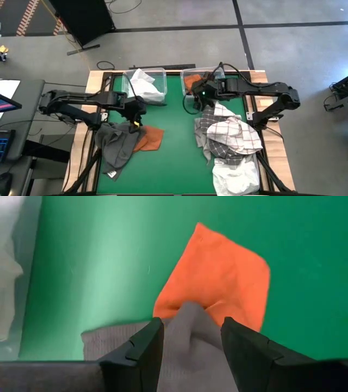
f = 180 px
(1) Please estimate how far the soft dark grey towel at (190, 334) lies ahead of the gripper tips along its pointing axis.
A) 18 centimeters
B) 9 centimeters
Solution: B
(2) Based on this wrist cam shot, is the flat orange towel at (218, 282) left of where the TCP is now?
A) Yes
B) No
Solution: B
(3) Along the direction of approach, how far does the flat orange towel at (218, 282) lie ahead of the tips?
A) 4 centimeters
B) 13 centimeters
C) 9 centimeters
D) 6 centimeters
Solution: B
